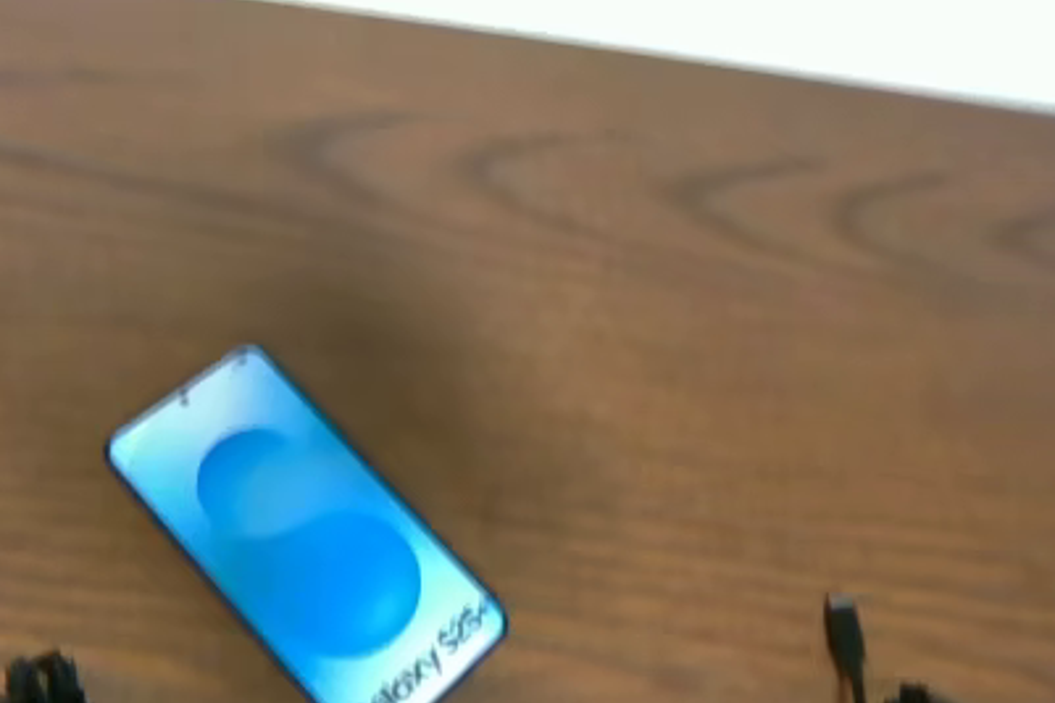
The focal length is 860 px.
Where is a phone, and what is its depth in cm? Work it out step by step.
Position in the image: (377, 620)
Opposite edges: (172, 392), (443, 694)
Apparent size = √((443 − 172)² + (694 − 392)²) = 406 px
True size ≈ 15.8 cm
Distance from the camera = focal length × true size / apparent size = 860 × 15.8 / 406 = 33.5 cm
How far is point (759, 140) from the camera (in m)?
0.474
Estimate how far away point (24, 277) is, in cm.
35.7
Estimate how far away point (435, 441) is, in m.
0.362
